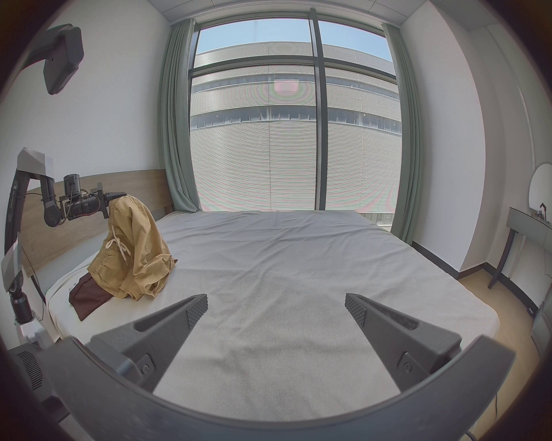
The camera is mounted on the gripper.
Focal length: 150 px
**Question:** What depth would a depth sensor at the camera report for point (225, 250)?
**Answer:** 2.3 feet.

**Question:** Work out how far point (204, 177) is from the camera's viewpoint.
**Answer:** 4.8 feet.

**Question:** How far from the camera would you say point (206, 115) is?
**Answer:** 4.2 feet.

